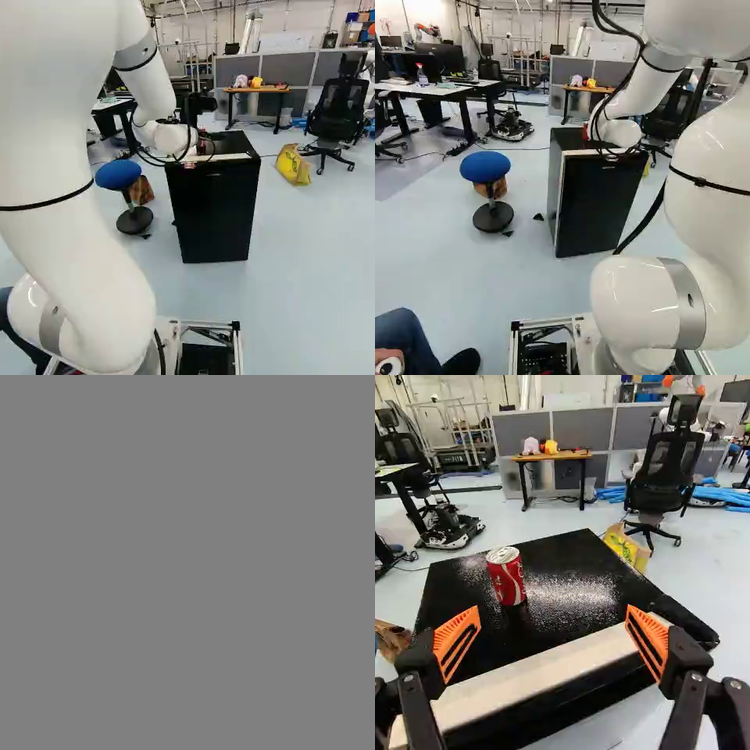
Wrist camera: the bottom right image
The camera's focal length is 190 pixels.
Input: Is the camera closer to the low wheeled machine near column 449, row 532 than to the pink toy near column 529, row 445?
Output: Yep.
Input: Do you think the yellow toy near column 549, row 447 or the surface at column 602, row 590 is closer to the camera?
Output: surface at column 602, row 590
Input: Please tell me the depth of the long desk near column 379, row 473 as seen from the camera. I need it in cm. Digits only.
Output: 156.3
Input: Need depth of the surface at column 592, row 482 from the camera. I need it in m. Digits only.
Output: 3.044
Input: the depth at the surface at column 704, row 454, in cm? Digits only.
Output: 297.4
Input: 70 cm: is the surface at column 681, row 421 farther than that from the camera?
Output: Yep.
